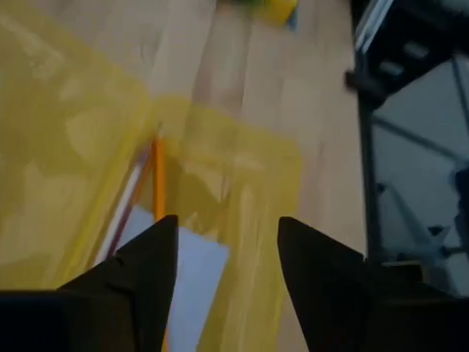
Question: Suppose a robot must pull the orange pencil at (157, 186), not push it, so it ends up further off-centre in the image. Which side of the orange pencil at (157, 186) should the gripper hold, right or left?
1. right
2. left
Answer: 2. left

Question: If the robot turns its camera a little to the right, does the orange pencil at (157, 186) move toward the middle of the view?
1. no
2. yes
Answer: 1. no

